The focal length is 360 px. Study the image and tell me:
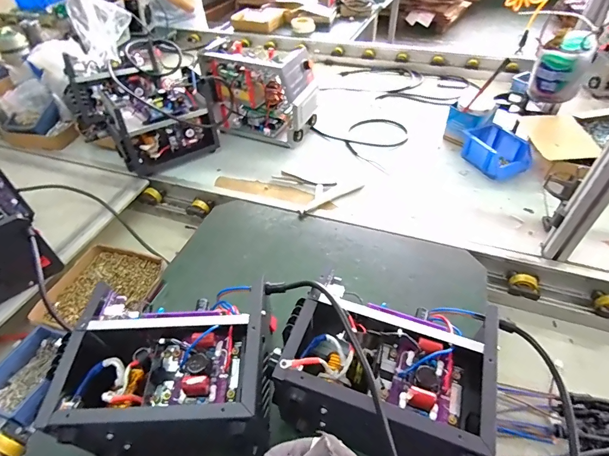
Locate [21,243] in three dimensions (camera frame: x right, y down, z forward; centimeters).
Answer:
(-52.0, 2.8, 65.3)

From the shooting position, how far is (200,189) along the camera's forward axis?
932 millimetres

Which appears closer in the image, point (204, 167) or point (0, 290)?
point (0, 290)

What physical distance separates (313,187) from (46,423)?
65.5 centimetres

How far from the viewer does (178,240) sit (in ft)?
2.936

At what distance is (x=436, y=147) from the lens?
0.990 m

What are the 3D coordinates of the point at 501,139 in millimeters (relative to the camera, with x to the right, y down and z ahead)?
(508, -229, 917)

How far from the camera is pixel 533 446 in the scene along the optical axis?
54.8 centimetres

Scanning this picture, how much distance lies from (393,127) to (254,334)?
83.9 cm

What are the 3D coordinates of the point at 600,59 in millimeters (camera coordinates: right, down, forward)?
(943, -536, 1133)

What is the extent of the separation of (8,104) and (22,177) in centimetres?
36.0

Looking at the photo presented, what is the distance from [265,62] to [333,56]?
88.2cm

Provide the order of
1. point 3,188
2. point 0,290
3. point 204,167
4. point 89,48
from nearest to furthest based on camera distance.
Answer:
point 0,290 → point 3,188 → point 204,167 → point 89,48

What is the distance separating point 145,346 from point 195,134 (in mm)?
656

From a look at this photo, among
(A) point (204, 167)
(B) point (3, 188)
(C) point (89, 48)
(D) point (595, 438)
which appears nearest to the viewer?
(D) point (595, 438)

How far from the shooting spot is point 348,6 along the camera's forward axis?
191.4 centimetres

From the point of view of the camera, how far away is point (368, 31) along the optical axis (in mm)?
2155

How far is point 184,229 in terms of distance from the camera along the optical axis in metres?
0.911

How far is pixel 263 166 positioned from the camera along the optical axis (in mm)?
962

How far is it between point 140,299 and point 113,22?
1.061 metres

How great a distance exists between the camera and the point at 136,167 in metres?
0.922

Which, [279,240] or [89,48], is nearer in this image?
[279,240]

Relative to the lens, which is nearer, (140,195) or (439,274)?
(439,274)
